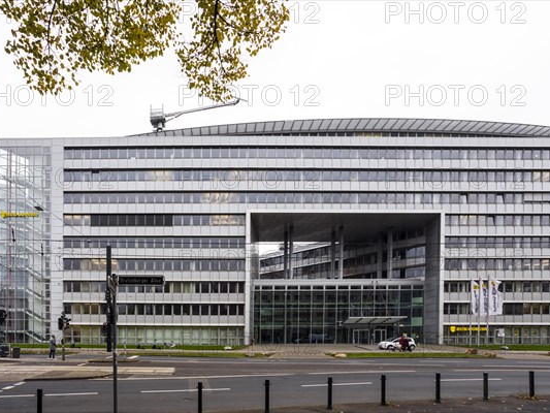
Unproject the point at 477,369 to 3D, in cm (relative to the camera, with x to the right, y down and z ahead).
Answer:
(993, 798, 2944)

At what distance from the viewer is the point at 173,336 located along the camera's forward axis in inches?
2550

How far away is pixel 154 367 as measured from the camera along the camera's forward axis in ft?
92.6

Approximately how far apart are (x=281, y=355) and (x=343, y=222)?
28175 millimetres

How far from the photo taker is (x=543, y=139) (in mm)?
67269

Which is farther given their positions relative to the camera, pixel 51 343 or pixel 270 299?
pixel 270 299

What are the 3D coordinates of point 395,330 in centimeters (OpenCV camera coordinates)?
(1355, 1396, 6733)

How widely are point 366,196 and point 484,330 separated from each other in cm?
2023

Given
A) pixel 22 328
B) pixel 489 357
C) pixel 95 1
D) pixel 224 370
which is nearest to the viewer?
pixel 95 1

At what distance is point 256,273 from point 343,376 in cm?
4816

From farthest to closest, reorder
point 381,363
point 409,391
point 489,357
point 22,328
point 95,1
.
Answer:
point 22,328 > point 489,357 > point 381,363 > point 409,391 > point 95,1

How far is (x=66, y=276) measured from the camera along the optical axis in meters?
65.0

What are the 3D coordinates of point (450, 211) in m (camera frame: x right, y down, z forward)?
(19.12, 0.51, 65.35)

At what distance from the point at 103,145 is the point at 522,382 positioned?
53.2 metres

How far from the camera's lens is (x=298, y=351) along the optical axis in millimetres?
49080

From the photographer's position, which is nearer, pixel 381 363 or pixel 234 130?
pixel 381 363

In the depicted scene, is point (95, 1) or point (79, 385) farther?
point (79, 385)

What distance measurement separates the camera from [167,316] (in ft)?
213

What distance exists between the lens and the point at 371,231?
75.4 metres

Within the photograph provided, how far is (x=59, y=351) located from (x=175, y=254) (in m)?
19.7

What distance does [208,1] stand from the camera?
9.20 meters

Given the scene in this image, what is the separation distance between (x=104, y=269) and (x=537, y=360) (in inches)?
1734

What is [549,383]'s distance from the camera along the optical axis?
22.7 metres
